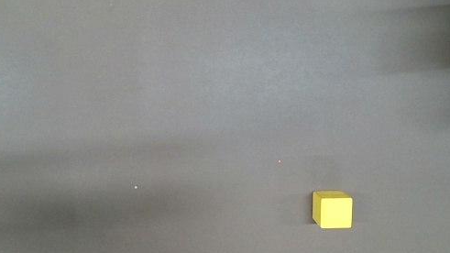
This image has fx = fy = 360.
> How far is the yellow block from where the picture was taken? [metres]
0.559
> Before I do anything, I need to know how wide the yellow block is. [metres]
0.060
